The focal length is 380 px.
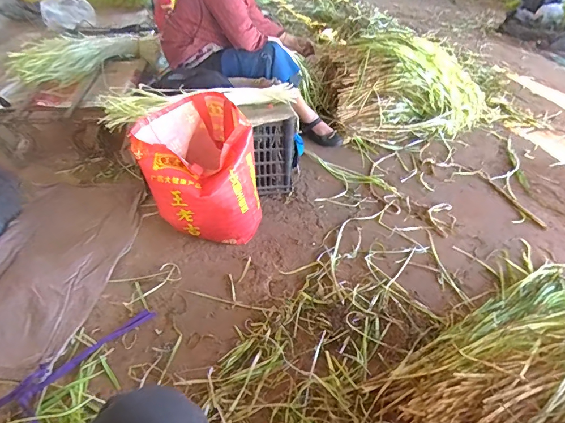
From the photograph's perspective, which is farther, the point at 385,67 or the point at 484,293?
the point at 385,67

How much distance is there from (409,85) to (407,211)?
0.698 m

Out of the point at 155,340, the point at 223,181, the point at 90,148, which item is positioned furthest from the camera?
the point at 90,148

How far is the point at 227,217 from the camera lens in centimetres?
107.4

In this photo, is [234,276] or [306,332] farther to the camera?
[234,276]

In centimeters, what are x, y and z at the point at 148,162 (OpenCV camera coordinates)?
(-35.0, -12.8, 99.4)

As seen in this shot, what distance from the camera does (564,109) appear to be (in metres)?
2.139

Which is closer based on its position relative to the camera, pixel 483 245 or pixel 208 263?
pixel 208 263

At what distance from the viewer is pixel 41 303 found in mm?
967

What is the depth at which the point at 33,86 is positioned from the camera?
1362mm

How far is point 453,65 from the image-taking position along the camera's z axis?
1.827 meters

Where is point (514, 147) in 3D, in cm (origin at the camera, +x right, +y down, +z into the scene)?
(106.1, -29.1, 173.5)

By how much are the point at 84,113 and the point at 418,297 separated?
4.319 feet

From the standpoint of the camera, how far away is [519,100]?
2181 millimetres

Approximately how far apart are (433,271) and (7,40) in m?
2.549

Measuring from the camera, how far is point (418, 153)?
1664 mm

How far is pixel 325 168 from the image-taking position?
4.990ft

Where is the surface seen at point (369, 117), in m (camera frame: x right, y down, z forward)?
(0.397, -0.429, 1.739)

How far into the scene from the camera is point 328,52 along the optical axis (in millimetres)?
1680

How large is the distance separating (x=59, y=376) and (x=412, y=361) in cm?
78.2

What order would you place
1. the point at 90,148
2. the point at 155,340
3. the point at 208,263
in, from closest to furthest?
the point at 155,340 → the point at 208,263 → the point at 90,148

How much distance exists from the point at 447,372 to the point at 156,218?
0.947 metres

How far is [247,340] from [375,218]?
62.8 centimetres
